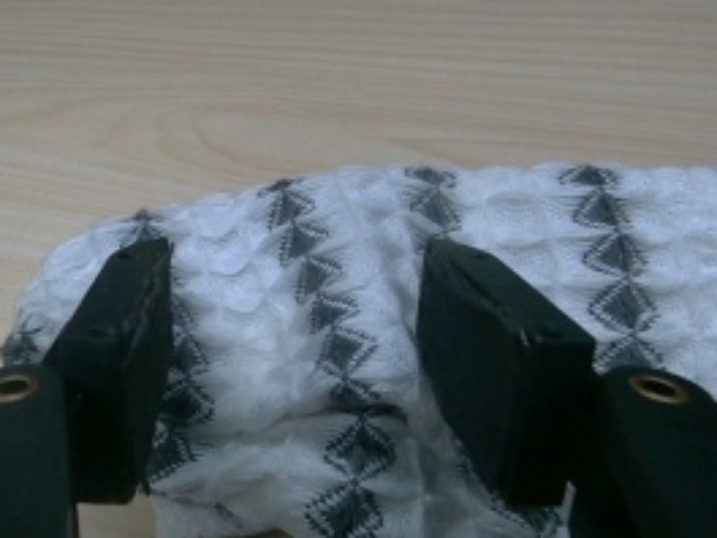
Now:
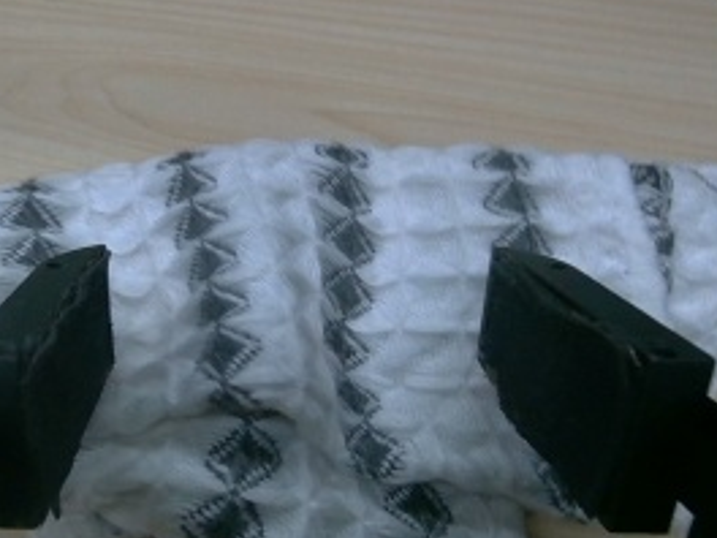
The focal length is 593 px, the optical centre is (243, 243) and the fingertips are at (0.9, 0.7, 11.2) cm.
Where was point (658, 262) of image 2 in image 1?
out of view
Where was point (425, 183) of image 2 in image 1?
[512, 199]
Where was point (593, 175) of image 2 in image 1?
[684, 186]
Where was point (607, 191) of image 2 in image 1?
[700, 201]
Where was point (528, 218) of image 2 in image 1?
[619, 229]
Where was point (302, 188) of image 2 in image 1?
[396, 207]
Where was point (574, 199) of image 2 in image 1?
[666, 210]
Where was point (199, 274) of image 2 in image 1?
[306, 287]
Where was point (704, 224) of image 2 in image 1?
out of view
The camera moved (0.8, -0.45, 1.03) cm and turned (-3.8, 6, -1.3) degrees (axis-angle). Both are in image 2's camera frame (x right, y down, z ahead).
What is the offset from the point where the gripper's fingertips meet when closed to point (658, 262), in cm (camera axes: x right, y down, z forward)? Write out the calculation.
In image 1: out of view, so can't triangulate
Depth ≈ 10.6 cm
Right of the camera = (x − centre x) × depth / focal length = (658 − 243) × 10.6 / 593 = 7.4 cm
Down from the camera = (y − centre y) × depth / focal length = (262 − 243) × 10.6 / 593 = 0.3 cm
From the fingertips = (right, down, depth) − fingertips = (7.4, 0.3, 10.6) − (0.9, 0.7, 11.2) = (6.5, -0.4, -0.6) cm
Would the fingertips close on that exact spot? no
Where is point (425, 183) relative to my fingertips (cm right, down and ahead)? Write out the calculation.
In image 1: (512, 199)
Lens distortion: small, but there's too little parallax to triangulate reliably
Depth ≈ 12.2 cm
Right of the camera = (x − centre x) × depth / focal length = (425 − 243) × 12.2 / 593 = 3.7 cm
Down from the camera = (y − centre y) × depth / focal length = (183 − 243) × 12.2 / 593 = -1.2 cm
From the fingertips = (right, down, depth) − fingertips = (3.7, -1.2, 12.2) − (0.9, 0.7, 11.2) = (2.8, -1.9, 1.0) cm
Would the fingertips close on that exact spot? maybe
